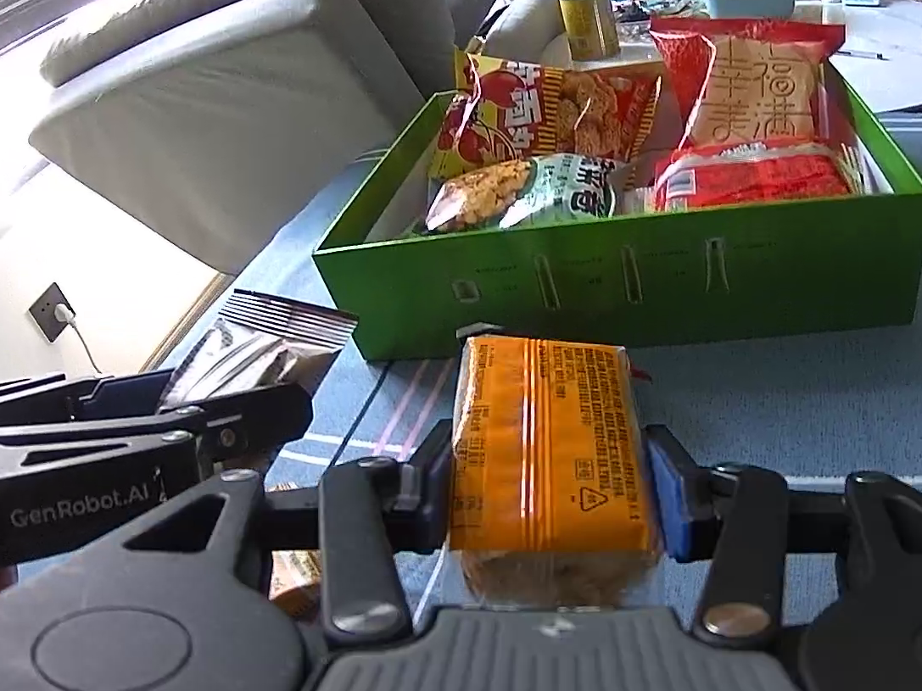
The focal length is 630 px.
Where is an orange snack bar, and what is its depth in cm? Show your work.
Position in the image: (546, 451)
Edges: (453, 468), (645, 477)
Size in pixels = sqrt((645 - 453)^2 + (477 - 468)^2) = 192 px
True size ≈ 3.7 cm
Depth = focal length * true size / size in pixels = 630 * 3.7 / 192 = 12.1 cm
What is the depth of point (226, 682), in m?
0.042
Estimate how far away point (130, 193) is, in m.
0.744
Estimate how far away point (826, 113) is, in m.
0.324
